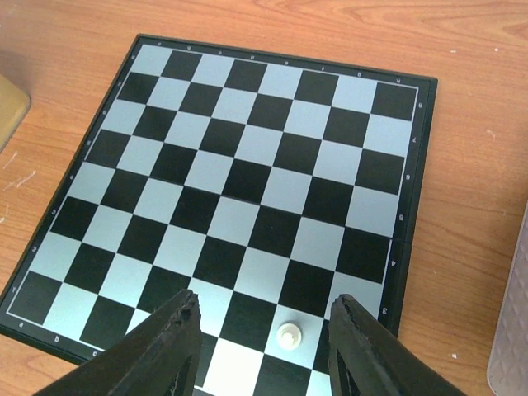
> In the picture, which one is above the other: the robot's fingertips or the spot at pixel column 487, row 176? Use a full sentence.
The spot at pixel column 487, row 176 appears above the robot's fingertips in the picture.
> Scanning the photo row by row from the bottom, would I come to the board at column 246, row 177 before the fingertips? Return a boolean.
False.
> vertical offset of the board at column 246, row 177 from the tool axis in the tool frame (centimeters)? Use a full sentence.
In gripper coordinates, the vertical correction needed to align with the board at column 246, row 177 is 3.0 centimeters down.
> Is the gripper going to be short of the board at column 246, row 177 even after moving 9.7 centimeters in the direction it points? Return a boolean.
true
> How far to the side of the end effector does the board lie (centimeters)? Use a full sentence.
For the fingers to line up with the board, the hand should shift 1.7 centimeters to the left.
